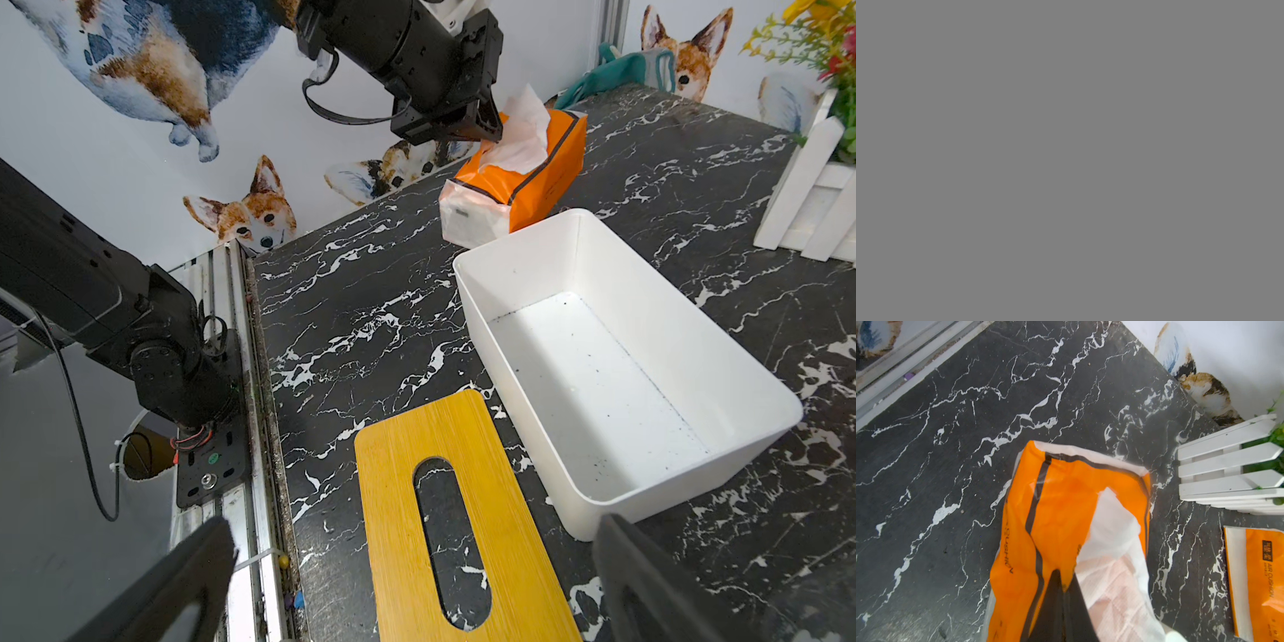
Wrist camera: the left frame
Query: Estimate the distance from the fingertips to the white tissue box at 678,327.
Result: The gap is 25.9 centimetres.
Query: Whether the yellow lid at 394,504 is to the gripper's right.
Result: No.
